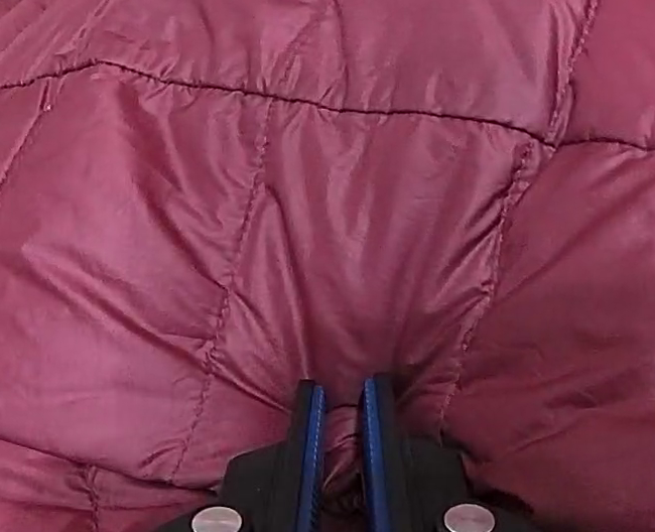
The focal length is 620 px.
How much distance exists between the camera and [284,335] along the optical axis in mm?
114

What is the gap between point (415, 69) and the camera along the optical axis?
0.126 meters

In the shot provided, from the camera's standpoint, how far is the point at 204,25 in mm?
142

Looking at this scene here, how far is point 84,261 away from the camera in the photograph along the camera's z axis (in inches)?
4.92

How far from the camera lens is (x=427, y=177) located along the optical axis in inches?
4.60

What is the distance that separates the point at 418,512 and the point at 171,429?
5.3 centimetres

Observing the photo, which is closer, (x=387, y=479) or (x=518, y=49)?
(x=387, y=479)

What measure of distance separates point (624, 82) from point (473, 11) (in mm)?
38

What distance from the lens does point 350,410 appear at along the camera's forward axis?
4.09 inches

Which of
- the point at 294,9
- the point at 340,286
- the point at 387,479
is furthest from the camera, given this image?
the point at 294,9

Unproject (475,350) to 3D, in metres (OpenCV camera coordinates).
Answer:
(0.024, 0.014, 0.101)

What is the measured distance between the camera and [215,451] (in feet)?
0.348

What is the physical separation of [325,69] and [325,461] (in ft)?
0.267

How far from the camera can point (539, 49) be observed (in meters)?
0.120

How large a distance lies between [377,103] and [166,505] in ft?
0.289

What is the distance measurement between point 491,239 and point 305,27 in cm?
6.6

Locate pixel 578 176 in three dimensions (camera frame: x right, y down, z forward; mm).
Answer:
(46, -16, 107)

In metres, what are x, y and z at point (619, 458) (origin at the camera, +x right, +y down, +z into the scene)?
(0.043, 0.029, 0.082)

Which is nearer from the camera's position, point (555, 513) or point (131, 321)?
point (555, 513)

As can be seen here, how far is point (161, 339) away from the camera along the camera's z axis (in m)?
0.119

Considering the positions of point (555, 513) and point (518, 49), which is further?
point (518, 49)

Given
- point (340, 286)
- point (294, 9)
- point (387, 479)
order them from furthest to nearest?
point (294, 9), point (340, 286), point (387, 479)

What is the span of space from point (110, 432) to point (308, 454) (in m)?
0.045
